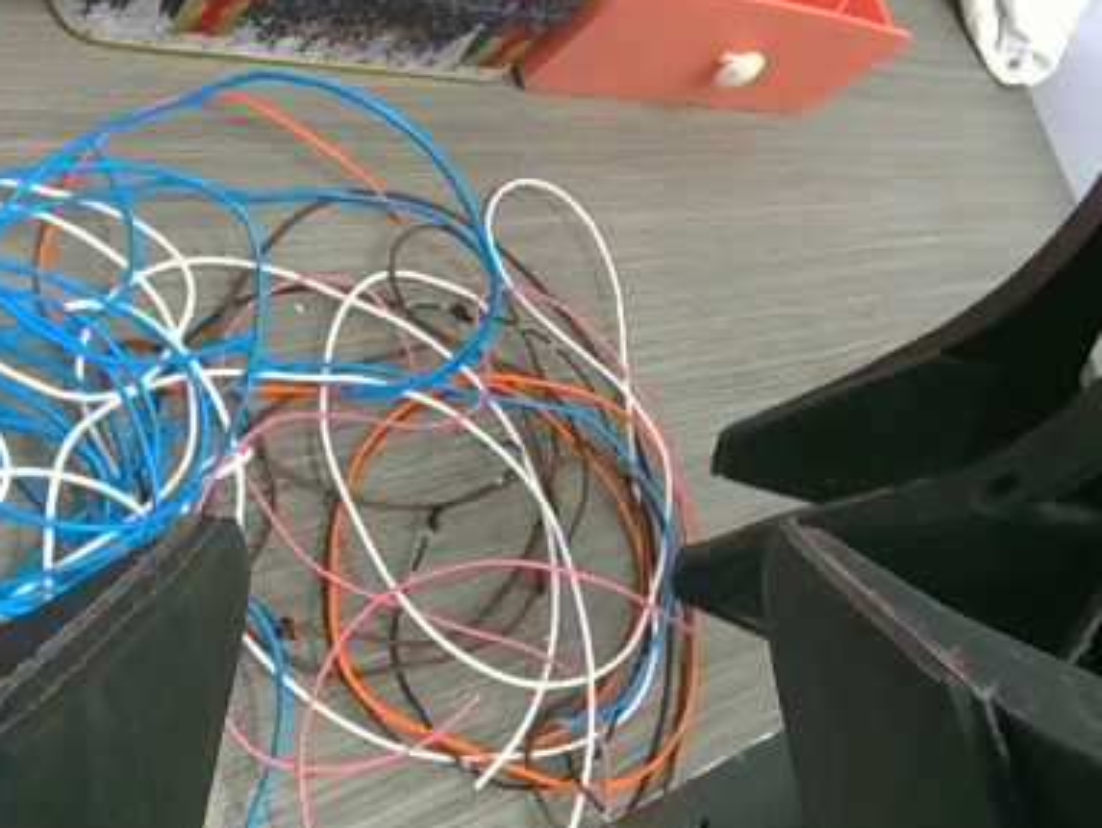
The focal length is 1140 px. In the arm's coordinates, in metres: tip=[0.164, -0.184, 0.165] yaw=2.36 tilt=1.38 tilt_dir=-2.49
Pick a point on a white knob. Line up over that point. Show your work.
White knob: pixel (739, 70)
Going straight down, the gripper lands at: (106, 737)
Gap right in the image ≈ 0.196 m
Gap up in the image ≈ 0.279 m
Image right, in the arm's axes = (cos(yaw), sin(yaw)) = (cos(2.36), sin(2.36)) = (-0.710, 0.704)
Image up, in the arm's axes = (-sin(yaw), cos(yaw)) = (-0.704, -0.710)
Move = gap right × image right + gap up × image up = 0.196 × (-0.710, 0.704) + 0.279 × (-0.704, -0.710) = (-0.336, -0.060) m
New position = tip + move = (0.164, -0.184) + (-0.336, -0.060) = (-0.172, -0.244) m
Distance to move = √((-0.336)² + (-0.060)²) = 0.341 m
Already lined up (within 0.02 m)? 0.341 ≥ 0.02, so no
